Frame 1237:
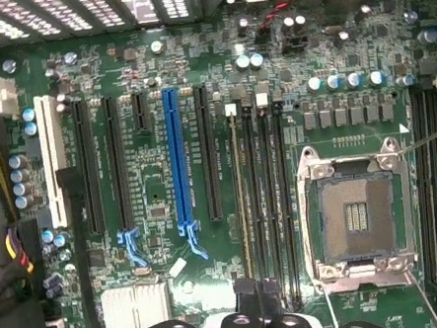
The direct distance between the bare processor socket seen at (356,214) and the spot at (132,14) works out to 8 inches.
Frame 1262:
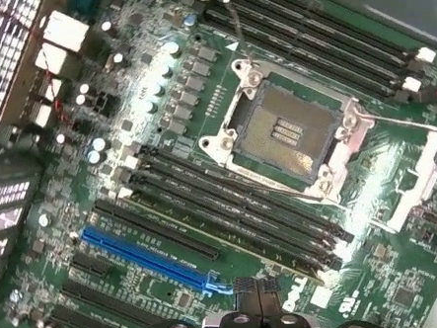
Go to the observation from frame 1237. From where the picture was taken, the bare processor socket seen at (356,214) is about 10 inches away.
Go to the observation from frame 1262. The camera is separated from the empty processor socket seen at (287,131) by 10 inches.
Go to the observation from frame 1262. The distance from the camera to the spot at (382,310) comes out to 10 inches.
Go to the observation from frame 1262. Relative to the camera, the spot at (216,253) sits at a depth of 10 inches.
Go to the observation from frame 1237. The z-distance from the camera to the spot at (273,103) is 10 inches.
